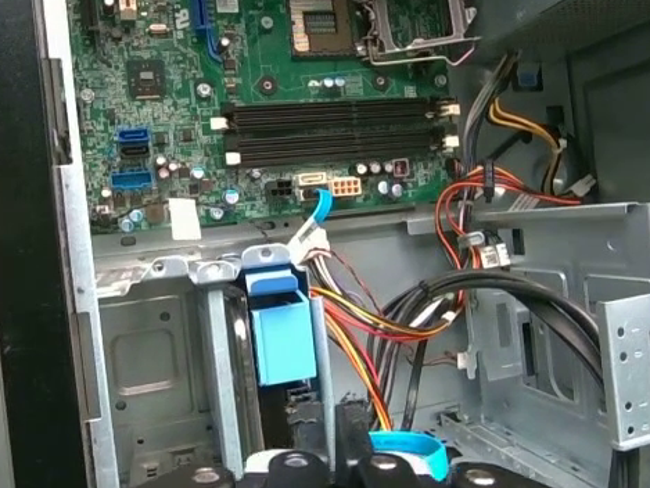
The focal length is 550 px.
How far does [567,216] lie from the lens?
282mm

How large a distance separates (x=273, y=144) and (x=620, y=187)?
0.795ft

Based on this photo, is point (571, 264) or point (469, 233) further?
point (469, 233)

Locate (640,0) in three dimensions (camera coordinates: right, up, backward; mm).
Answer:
(170, 131, -297)

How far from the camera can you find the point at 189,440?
332mm

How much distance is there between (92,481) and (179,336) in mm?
174

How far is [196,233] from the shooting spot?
10.33 inches

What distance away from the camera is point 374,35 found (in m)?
0.350

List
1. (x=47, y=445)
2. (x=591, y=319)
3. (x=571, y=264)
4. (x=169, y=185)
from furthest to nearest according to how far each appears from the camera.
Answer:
(x=169, y=185) > (x=571, y=264) > (x=591, y=319) > (x=47, y=445)

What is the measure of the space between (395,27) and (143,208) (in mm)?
200

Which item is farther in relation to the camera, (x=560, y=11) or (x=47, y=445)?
(x=560, y=11)

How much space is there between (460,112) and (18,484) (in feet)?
1.103

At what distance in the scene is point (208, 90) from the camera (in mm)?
317

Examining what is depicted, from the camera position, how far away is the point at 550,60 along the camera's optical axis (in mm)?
406

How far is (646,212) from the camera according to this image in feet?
0.804

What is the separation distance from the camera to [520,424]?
351 millimetres

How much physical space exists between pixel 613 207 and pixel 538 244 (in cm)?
6.3

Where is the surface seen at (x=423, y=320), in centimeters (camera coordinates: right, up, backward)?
(5.8, -4.5, -33.2)

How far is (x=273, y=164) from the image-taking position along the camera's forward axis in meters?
0.327

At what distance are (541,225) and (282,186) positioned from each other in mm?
148

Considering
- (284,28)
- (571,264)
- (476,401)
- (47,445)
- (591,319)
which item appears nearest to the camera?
(47,445)

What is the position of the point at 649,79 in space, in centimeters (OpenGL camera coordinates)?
(20.5, 10.4, -35.3)

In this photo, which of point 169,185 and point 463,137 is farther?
point 463,137
